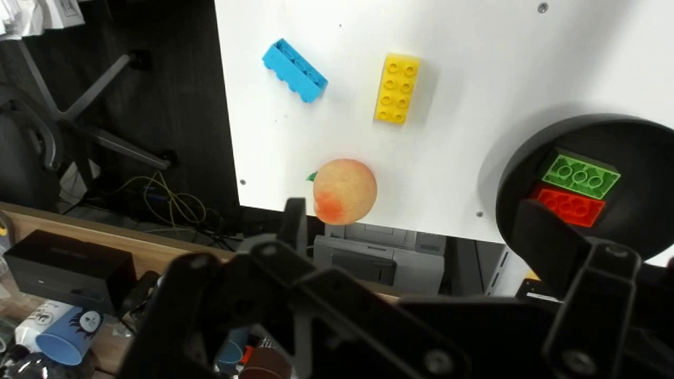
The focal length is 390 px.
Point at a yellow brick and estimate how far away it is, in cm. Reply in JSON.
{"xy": [397, 89], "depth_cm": 38.0}
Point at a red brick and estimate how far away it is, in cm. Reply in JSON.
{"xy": [571, 207], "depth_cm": 41.2}
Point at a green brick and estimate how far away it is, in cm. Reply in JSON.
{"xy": [582, 174], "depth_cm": 39.5}
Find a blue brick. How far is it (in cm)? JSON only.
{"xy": [296, 71], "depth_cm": 37.9}
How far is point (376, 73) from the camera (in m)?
0.395
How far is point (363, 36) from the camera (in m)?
0.379
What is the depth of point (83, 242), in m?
0.762
